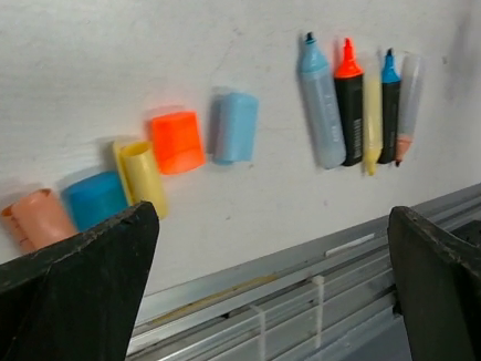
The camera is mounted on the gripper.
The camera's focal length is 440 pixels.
Of the two, the salmon cap at pixel (x=38, y=217) and the orange cap at pixel (x=176, y=141), which is closest to the camera? salmon cap
Of the two, the yellow cap at pixel (x=142, y=175) and the light blue cap at pixel (x=234, y=126), which is closest to the camera? yellow cap
Before I do anything, I need to know how wide the orange cap at pixel (x=176, y=141) is. [cm] A rough figure will do. 3
Tell me how far into the scene the teal cap at pixel (x=95, y=197) sits, measured from the camera. [cm] A rough figure will do. 21
how far the light blue cap at pixel (x=234, y=126) from the orange cap at pixel (x=176, y=141)
[cm] A rough figure will do. 4
What does the light blue cap at pixel (x=234, y=126) measure across, in cm? A rough figure will do. 2
